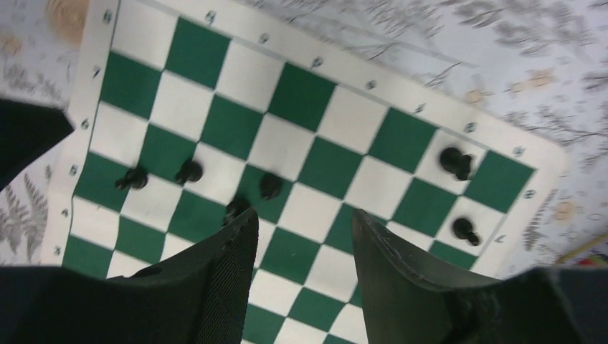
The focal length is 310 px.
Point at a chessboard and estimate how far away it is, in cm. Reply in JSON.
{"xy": [226, 110], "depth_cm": 21.1}
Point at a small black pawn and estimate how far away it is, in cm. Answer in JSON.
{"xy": [191, 171], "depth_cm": 21.4}
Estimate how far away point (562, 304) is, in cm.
3.1
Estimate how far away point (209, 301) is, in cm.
7.5
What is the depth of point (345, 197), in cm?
22.3
